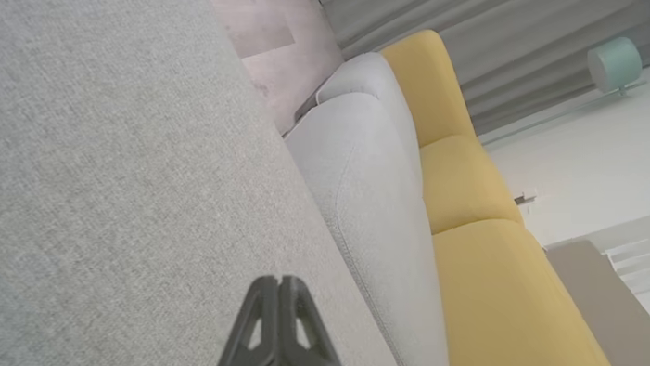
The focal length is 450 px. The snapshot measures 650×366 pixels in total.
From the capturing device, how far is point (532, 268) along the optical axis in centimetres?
133.9

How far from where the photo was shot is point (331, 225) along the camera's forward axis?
64.7 centimetres

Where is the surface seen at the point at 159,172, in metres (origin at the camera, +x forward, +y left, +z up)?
(0.206, 0.076, 0.005)

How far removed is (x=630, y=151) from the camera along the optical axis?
2.40 m

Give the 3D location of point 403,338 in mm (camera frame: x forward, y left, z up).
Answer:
(697, -124, -242)

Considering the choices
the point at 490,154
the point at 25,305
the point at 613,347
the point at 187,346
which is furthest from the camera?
the point at 490,154

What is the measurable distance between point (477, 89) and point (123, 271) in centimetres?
373.2

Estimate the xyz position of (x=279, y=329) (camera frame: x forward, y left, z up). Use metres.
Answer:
(0.081, 0.008, -0.027)

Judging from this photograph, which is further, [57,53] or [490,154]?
[490,154]

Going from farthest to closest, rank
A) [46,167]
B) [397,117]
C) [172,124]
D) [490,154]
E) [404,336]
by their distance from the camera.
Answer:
1. [490,154]
2. [397,117]
3. [404,336]
4. [172,124]
5. [46,167]

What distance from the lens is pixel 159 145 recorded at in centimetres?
21.4

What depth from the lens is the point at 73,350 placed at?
0.13 m

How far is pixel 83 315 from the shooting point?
13.9 centimetres

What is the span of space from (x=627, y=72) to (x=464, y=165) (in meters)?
1.44

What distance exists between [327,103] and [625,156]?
1704mm

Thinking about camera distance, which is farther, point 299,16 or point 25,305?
point 299,16

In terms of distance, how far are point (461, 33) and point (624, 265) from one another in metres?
2.18

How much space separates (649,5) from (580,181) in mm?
1783

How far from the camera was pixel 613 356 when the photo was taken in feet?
4.22

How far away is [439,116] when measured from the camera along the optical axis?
2.79 meters

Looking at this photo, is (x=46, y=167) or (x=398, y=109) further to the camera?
(x=398, y=109)

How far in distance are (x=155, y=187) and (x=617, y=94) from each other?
3702mm

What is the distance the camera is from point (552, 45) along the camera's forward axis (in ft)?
11.42
